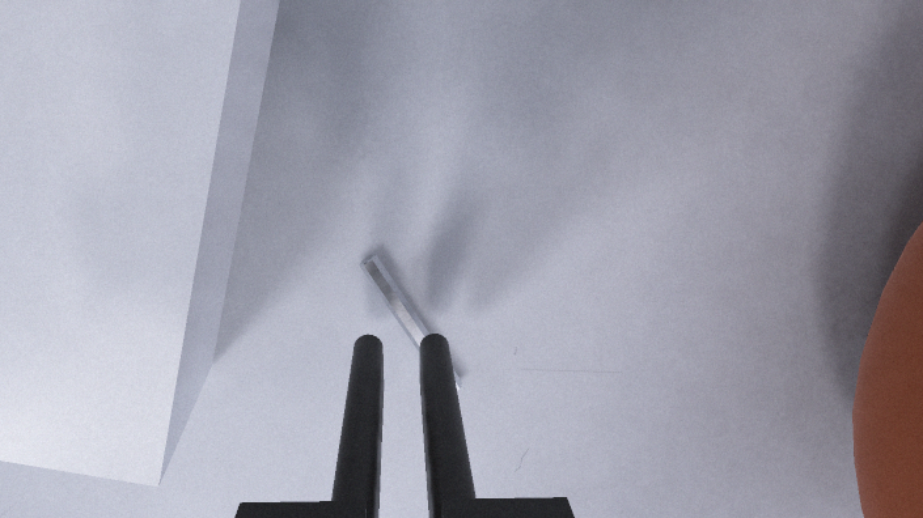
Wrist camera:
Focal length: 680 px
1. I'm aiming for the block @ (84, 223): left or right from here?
left
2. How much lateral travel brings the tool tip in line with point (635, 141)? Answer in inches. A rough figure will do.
right 2 inches
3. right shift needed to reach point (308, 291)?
no
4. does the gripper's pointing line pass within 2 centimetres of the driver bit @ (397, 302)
yes
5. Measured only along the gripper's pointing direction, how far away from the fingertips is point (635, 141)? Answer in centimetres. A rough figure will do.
about 2 centimetres
